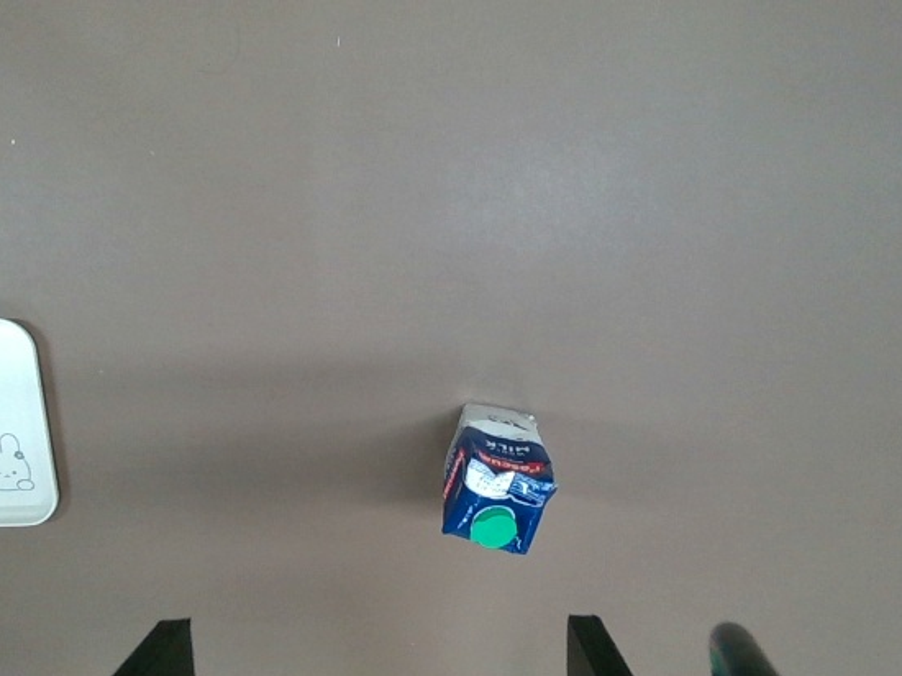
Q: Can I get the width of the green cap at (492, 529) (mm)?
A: Looks like 34 mm.
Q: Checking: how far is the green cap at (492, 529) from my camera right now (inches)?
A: It's roughly 19.2 in from the lens.
